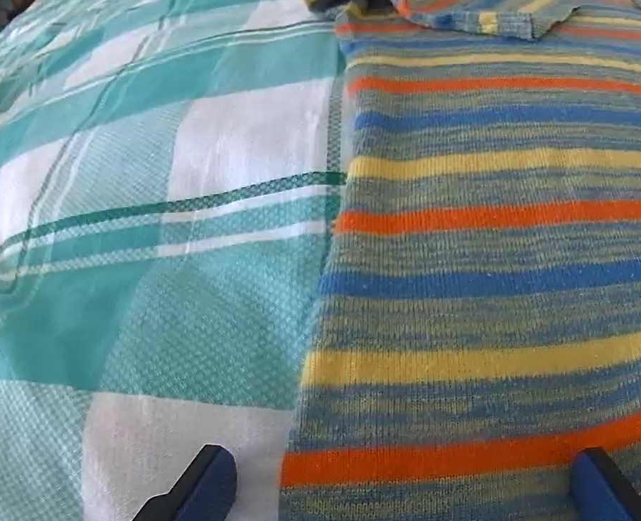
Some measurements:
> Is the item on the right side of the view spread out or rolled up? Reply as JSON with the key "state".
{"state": "spread out"}
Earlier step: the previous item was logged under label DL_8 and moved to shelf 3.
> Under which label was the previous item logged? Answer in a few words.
Label DL_8
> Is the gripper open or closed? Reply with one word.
Open
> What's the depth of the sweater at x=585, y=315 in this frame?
11.0 cm
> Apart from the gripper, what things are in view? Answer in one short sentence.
A teal-and-white plaid cloth and a striped knitted fabric in blue, orange and yellow are in view.
